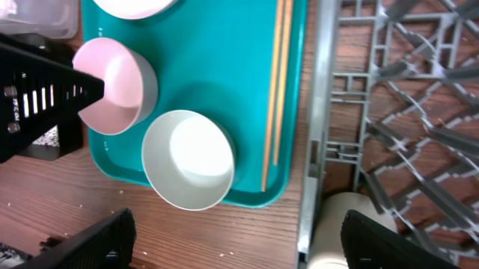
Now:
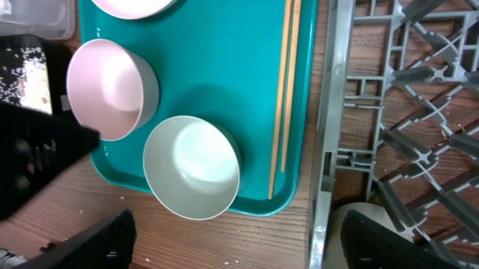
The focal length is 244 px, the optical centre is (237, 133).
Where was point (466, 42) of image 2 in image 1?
[443, 42]
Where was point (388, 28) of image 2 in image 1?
[372, 28]
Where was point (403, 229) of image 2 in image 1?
[382, 212]
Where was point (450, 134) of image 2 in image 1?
[431, 127]
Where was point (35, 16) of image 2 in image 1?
[40, 16]
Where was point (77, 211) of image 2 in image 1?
[77, 206]
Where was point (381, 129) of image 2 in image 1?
[367, 123]
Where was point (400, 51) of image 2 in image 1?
[383, 49]
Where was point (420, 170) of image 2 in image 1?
[403, 161]
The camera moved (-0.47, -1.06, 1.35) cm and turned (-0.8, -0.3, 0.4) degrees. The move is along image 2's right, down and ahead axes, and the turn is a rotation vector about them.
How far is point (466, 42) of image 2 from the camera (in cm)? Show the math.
Same point in image 1: (443, 42)
Lens distortion: small
Corrected for the turn = (443, 42) rotated by (0.8, 0.3, -0.4) degrees = (446, 36)
Shift in x = 446 - 466 = -20 px
Pixels from centre = 446 - 237 = 209 px
Depth = (focal length * move right - pixels from centre * move ahead) / shift = (244 * (-0.47) - 209 * 1.35) / (-20) = (-114.68 - 282.15) / (-20) = -396.83 / (-20) = 19.8 cm
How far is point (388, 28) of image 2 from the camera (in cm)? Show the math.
Same point in image 1: (372, 28)
Lens distortion: small
Corrected for the turn = (372, 28) rotated by (0.8, 0.3, -0.4) degrees = (374, 23)
Shift in x = 374 - 388 = -14 px
Pixels from centre = 374 - 237 = 137 px
Depth = (focal length * move right - pixels from centre * move ahead) / shift = (244 * (-0.47) - 137 * 1.35) / (-14) = (-114.68 - 184.95) / (-14) = -299.63 / (-14) = 21.4 cm
